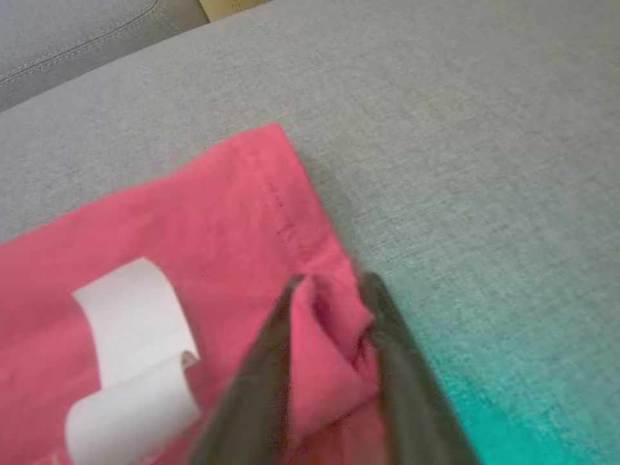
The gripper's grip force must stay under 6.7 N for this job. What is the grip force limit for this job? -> 6.7 N
what is distance of the label at pixel [130, 323] to the camera -> 0.092 m.
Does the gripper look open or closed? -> Closed, or nearly so
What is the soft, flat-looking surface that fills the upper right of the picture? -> It is a grey, fabric-covered surface, like a couch cushion.
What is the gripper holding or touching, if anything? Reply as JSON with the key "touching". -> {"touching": "red fabric"}
